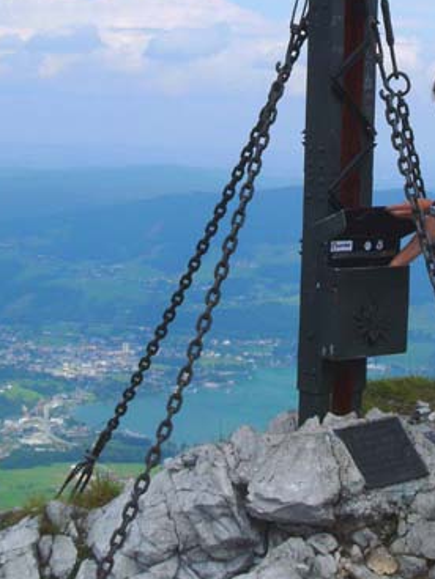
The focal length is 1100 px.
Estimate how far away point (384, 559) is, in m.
6.316
